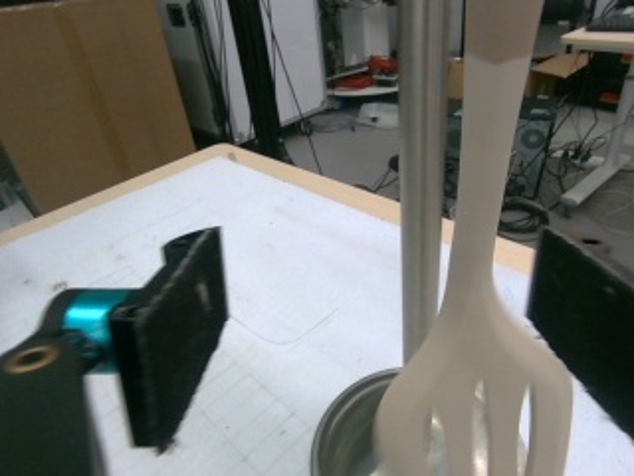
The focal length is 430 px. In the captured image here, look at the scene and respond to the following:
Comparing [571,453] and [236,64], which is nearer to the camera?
[571,453]

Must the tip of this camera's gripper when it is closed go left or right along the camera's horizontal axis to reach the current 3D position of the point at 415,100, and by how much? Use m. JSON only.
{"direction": "right", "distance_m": 0.022}

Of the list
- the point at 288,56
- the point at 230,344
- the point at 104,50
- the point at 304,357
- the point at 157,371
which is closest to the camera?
the point at 157,371

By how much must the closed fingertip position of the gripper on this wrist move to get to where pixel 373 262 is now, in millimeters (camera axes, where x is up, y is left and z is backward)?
(-22, -51, -372)

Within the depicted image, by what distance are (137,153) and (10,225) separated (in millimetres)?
608

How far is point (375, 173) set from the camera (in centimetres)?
211.9

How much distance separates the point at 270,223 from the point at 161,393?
51.8 cm

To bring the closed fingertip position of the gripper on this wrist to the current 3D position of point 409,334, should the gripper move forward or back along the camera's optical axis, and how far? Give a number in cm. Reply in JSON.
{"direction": "forward", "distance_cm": 11.2}

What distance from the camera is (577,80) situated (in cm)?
231.0

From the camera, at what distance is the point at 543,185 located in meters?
1.792

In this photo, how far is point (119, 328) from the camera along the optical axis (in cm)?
6.5

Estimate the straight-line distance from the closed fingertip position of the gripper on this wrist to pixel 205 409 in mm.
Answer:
293

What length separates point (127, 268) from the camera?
0.535 m

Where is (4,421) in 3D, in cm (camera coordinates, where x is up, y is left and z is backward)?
(-2.1, 3.6, -5.0)

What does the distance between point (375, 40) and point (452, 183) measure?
1684 millimetres

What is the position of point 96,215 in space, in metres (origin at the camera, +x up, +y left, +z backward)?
(0.035, 0.337, -0.668)

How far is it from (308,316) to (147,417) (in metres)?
0.362

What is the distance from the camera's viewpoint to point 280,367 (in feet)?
1.238

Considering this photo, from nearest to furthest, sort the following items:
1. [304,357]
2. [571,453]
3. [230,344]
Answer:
[571,453], [304,357], [230,344]

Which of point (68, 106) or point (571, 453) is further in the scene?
point (68, 106)

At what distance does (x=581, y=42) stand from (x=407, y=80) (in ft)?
4.748

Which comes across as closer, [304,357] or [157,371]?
[157,371]

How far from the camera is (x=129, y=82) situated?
186.6 cm

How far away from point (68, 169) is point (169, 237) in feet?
5.164

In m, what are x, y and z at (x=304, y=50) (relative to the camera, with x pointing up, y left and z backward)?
(1.062, 0.071, -2.438)

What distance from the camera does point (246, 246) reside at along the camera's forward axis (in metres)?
0.542

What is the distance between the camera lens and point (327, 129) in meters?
2.701
